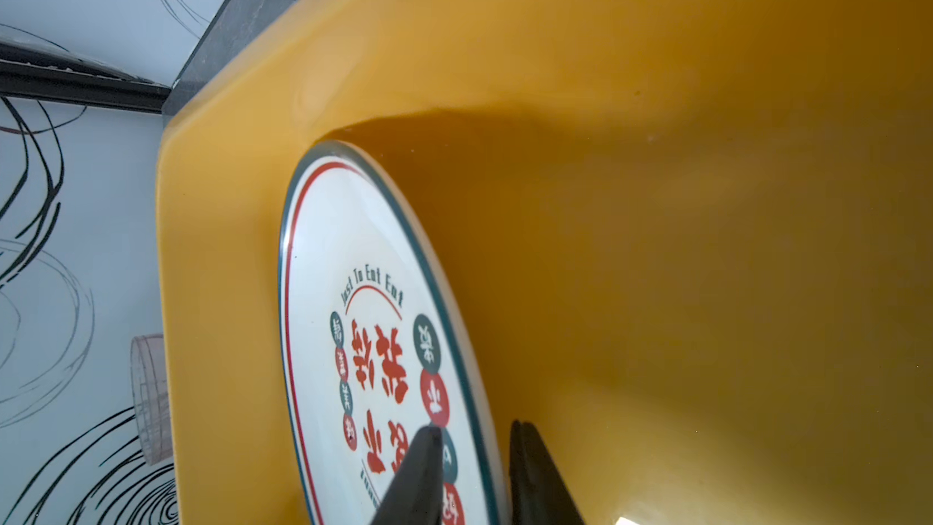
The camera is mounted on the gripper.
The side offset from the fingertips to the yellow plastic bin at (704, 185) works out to 55 mm right.
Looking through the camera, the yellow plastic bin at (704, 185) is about 88 mm away.
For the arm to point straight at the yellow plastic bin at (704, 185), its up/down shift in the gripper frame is 56 mm up.
